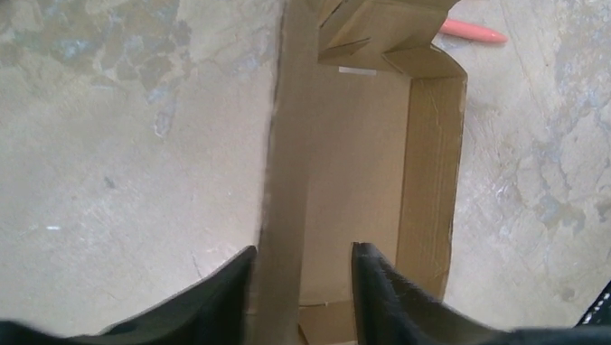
(1) Work out how far the spot at (365, 47) is from the camera's viewpoint. (in centimeters) Leave out the unit.
Solution: 25.9
(2) Can you tell how far the spot at (195, 116) is from the camera? (in centimeters) Leave out the unit.
Solution: 31.2
(3) Is the spot at (477, 156) less than 50 cm from the camera? Reply YES or NO.
Solution: YES.
